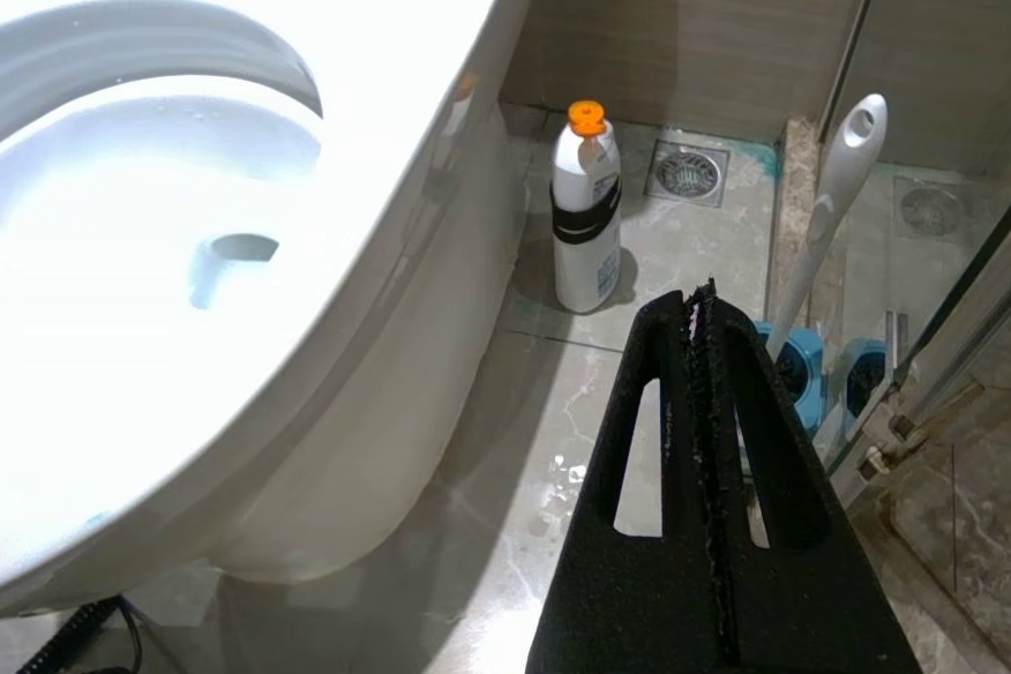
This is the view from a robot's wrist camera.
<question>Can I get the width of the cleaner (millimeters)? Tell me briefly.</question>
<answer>My estimate is 68 mm.</answer>
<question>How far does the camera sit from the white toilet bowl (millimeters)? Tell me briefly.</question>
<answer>Its depth is about 557 mm.</answer>
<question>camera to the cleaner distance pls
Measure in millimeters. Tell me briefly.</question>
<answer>Around 710 mm.</answer>
